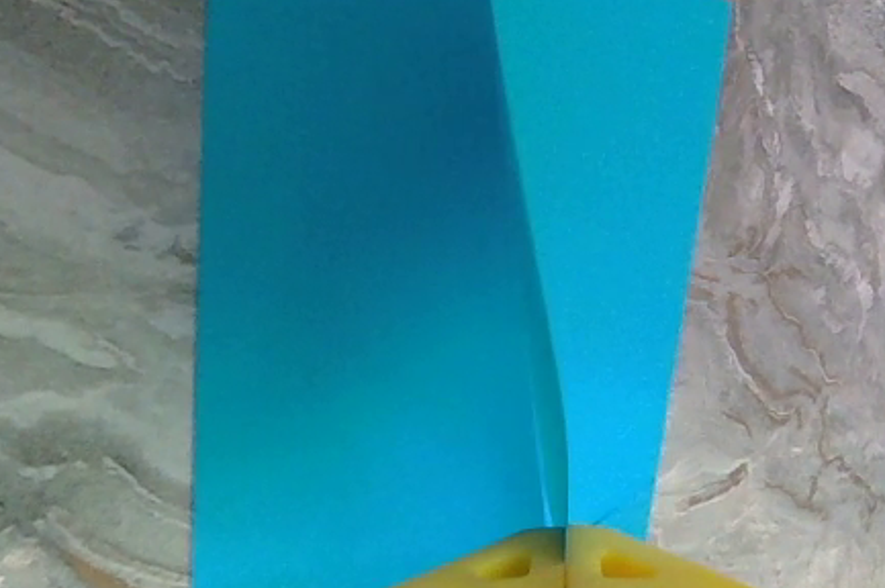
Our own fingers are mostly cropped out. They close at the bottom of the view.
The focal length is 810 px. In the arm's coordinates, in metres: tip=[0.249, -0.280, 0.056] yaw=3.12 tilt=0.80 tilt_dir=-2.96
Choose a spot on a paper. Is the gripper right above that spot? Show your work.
Paper: at (460, 119)
Where the gripper would land: (370, 449)
Offset right in the image ≈ 0.019 m
Offset up in the image ≈ 0.047 m
Image right, in the arm's axes = (cos(yaw), sin(yaw)) = (cos(3.12), sin(3.12)) = (-1.000, 0.022)
Image up, in the arm's axes = (-sin(yaw), cos(yaw)) = (-0.022, -1.000)
Move = offset right * image right + offset up * image up = 0.019 * (-1.000, 0.022) + 0.047 * (-0.022, -1.000) = (-0.020, -0.047) m
New position = tip + move = (0.249, -0.280) + (-0.020, -0.047) = (0.229, -0.327) m
Distance to move = sqrt((-0.020)^2 + (-0.047)^2) = 0.051 m
Lined up (within 0.02 m)? 0.051 >= 0.02, so no
